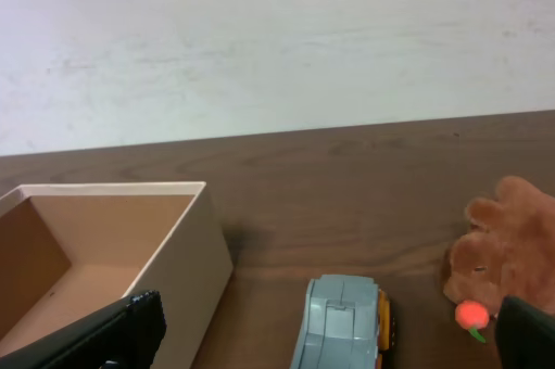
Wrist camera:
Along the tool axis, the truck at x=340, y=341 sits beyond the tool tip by 77 mm.
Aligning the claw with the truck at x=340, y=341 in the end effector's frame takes 9 mm right and 90 mm down.
